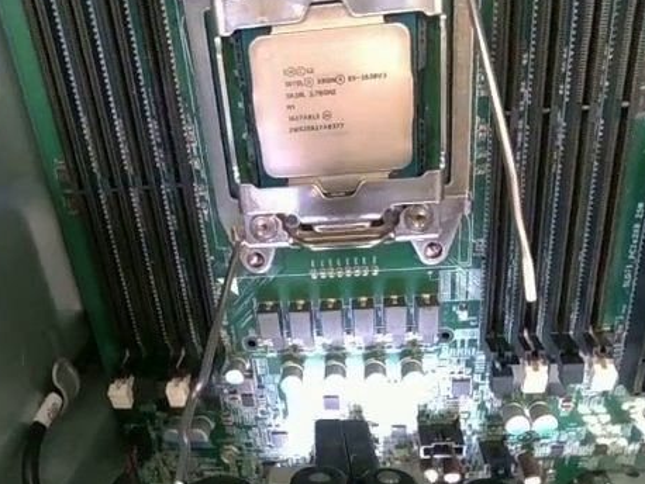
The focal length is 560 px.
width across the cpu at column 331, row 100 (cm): 4.3
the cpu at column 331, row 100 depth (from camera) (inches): 5.8
